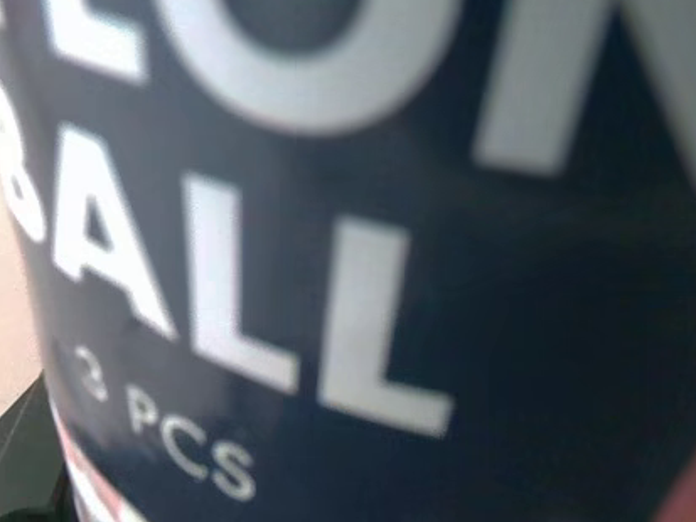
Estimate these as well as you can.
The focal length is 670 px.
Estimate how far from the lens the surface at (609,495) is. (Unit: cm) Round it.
It's roughly 5 cm from the lens.
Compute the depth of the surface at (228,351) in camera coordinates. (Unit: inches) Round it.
2 in.
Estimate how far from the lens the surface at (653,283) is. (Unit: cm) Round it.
About 4 cm from the camera.
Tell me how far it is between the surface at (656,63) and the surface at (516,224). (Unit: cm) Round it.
The distance is about 1 cm.
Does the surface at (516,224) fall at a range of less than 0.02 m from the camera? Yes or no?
No
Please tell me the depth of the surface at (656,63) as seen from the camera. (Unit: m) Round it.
0.04 m or so.
